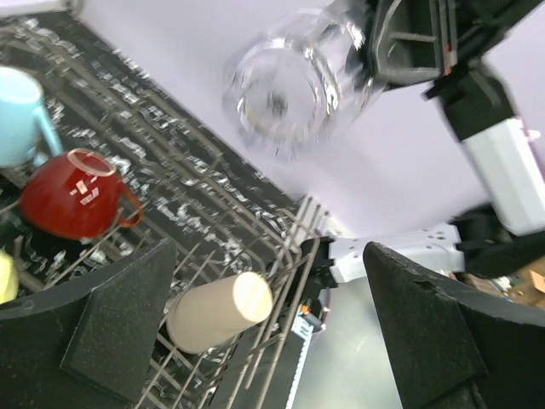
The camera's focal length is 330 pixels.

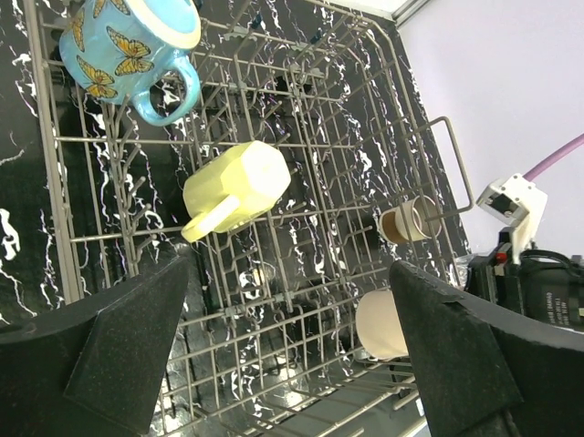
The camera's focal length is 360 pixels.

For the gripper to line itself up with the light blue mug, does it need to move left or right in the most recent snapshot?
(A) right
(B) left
B
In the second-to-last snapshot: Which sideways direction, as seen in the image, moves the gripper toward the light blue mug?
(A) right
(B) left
B
